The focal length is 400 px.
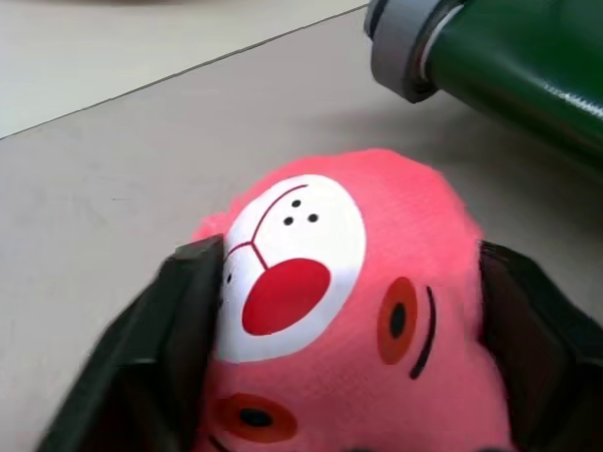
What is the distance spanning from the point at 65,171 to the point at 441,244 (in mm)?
153

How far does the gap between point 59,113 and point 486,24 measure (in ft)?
0.605

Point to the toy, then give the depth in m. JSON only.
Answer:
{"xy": [354, 284], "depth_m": 0.075}

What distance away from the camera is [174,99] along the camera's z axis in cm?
19.7

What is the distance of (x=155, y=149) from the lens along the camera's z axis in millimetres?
173

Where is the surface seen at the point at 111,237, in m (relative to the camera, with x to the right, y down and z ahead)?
(-0.069, 0.004, 0.143)

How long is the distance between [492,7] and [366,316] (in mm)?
98

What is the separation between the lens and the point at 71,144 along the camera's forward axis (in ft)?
0.572

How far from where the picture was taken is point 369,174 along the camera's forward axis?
95 mm

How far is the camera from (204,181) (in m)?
0.161

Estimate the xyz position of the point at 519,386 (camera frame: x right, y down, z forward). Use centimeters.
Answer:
(3.9, 2.8, 6.9)

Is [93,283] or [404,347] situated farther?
[93,283]

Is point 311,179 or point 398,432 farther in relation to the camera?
point 311,179

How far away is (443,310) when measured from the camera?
7.7 centimetres

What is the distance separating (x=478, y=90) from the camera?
112mm

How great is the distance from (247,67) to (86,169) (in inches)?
3.97

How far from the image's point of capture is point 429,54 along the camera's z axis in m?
0.117

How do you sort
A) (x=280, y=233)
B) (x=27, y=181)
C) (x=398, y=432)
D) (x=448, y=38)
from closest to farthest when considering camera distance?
(x=398, y=432), (x=280, y=233), (x=448, y=38), (x=27, y=181)
